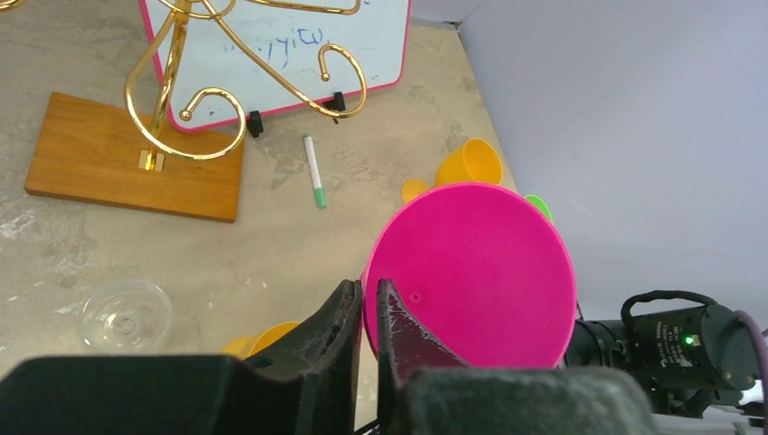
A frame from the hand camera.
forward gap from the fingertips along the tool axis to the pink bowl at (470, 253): 27 millimeters
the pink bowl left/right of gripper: Right
